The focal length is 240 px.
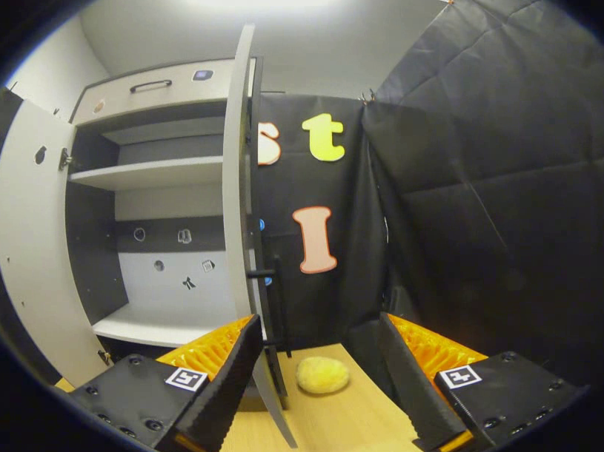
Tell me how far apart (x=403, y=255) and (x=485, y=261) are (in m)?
0.440

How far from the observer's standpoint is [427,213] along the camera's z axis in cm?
65.8

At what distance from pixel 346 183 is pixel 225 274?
2.364 ft

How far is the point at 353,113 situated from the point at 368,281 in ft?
3.179

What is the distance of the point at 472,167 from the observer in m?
0.451

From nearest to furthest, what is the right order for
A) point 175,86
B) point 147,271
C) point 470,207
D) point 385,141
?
point 175,86 < point 470,207 < point 147,271 < point 385,141

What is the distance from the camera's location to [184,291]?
0.582 m

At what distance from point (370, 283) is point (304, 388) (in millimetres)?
610

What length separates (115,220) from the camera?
508mm

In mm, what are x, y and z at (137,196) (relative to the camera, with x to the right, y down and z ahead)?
(-459, -87, 540)

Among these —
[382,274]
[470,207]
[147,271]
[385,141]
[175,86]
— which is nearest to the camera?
[175,86]

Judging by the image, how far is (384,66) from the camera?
1162mm

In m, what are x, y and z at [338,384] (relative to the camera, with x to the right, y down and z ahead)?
(0.101, 0.568, 0.585)

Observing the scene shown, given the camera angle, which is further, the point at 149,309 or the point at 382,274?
the point at 382,274

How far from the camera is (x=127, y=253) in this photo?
0.524 meters

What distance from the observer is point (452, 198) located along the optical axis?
544 millimetres

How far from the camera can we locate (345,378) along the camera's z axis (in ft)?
1.994

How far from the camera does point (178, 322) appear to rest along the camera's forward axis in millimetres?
571

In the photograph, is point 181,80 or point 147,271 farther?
point 147,271

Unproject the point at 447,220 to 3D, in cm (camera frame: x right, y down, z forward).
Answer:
(40.6, -1.6, 57.3)

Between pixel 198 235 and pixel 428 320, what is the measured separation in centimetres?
86.5

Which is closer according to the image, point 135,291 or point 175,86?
point 175,86

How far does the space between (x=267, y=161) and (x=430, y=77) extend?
0.741 meters
